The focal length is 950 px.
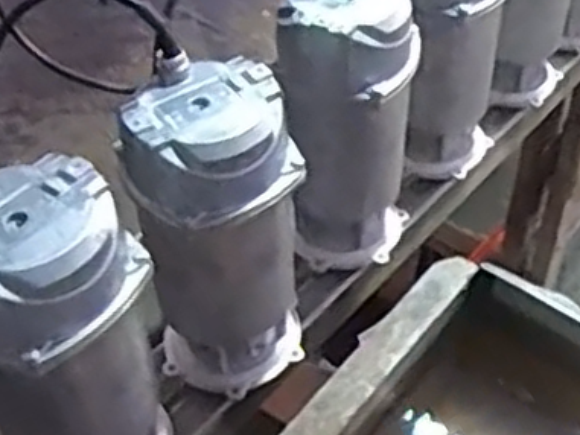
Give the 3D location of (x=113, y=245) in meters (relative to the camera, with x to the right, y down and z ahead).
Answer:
(-0.118, 0.018, 0.660)

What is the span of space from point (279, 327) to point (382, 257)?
0.514 ft

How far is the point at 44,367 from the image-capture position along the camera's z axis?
0.656 meters

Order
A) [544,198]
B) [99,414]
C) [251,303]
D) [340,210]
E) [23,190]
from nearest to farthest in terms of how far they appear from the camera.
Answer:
1. [23,190]
2. [99,414]
3. [251,303]
4. [340,210]
5. [544,198]

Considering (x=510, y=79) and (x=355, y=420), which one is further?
(x=510, y=79)

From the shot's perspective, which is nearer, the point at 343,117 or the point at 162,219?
the point at 162,219

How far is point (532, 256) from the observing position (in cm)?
166.9

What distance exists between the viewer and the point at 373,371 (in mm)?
922

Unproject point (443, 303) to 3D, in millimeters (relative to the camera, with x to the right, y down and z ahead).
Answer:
(159, 89, 976)

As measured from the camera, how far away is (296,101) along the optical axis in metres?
0.878

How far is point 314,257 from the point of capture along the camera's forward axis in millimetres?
1018

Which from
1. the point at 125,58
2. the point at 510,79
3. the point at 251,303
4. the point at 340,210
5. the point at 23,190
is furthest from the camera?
the point at 125,58

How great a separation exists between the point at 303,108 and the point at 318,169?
71mm

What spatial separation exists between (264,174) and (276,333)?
0.235 meters

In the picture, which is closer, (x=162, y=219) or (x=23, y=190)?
(x=23, y=190)

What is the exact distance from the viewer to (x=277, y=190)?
0.756 meters

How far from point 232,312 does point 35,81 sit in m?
0.555

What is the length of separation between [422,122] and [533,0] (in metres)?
0.213

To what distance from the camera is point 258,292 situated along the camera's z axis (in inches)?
32.84

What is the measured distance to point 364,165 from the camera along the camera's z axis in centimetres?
90.3

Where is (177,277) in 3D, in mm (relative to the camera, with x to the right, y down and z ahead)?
(-92, 49, 806)

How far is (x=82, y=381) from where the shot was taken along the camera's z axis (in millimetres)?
711
